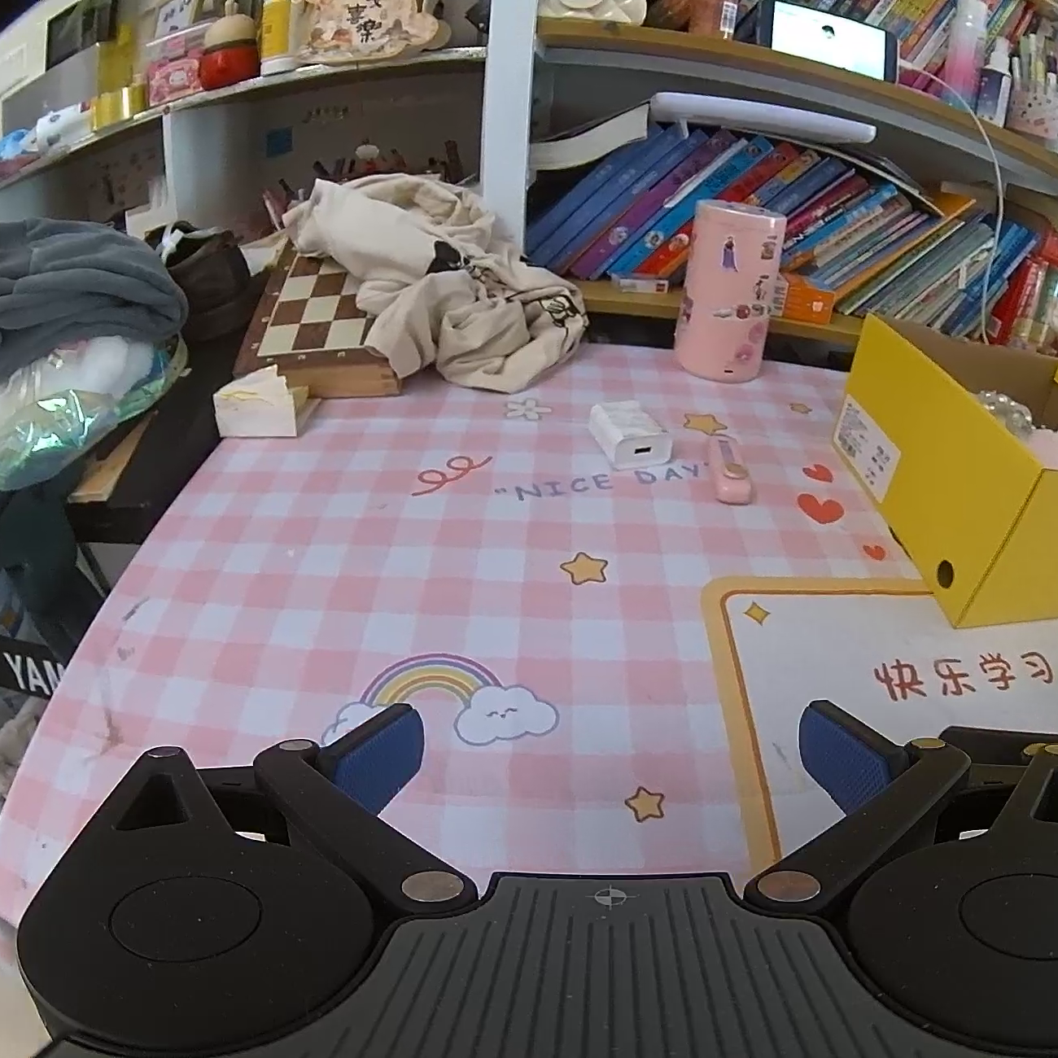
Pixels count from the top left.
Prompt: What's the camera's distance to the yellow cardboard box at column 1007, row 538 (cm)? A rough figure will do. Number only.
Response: 28

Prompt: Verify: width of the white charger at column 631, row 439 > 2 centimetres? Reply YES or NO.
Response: YES

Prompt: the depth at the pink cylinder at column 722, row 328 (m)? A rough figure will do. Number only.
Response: 0.51

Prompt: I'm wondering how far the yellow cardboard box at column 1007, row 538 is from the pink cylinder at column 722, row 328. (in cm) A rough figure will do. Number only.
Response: 33

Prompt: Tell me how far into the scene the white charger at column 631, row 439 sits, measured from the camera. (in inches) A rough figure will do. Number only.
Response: 16

